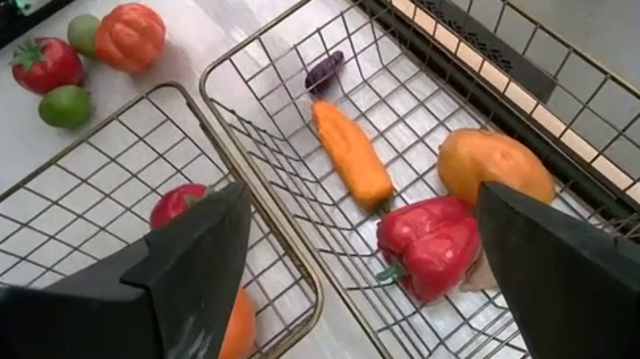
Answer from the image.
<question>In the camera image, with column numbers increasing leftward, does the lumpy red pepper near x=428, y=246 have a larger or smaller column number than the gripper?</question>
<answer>smaller</answer>
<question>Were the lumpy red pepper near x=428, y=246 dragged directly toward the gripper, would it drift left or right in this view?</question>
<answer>left</answer>
